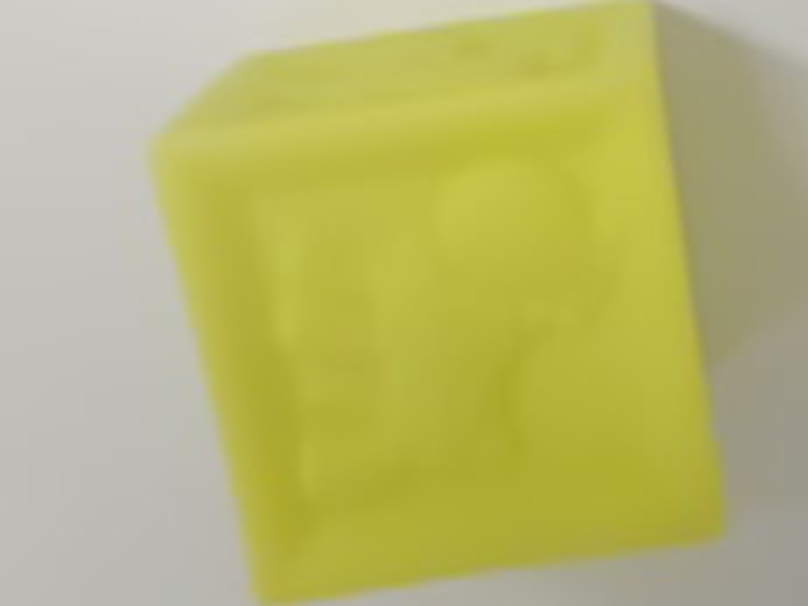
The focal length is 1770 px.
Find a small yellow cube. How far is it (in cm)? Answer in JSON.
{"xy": [424, 222], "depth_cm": 18.6}
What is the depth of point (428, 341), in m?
0.19
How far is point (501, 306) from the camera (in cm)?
18.9
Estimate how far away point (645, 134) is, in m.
0.18
